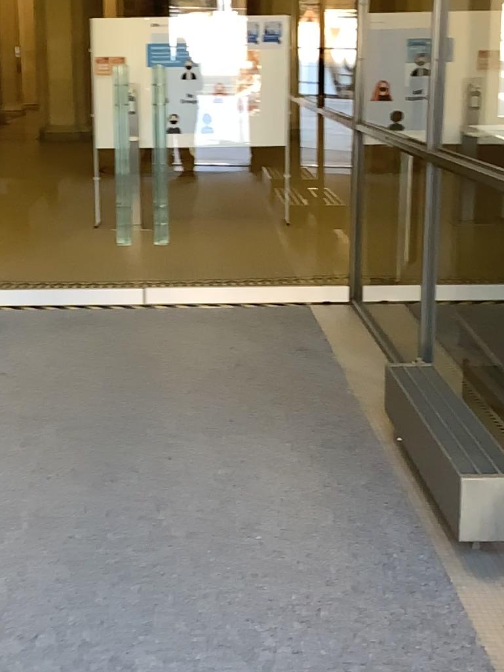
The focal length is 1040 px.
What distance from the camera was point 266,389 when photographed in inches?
195

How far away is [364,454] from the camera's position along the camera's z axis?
13.8 feet

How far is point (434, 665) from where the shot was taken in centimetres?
278

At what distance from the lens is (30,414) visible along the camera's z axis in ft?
15.0

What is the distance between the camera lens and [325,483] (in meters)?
3.92

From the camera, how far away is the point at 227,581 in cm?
320

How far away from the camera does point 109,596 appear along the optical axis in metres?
3.10

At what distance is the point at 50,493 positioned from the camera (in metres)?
3.80

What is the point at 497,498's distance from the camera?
3.28 m
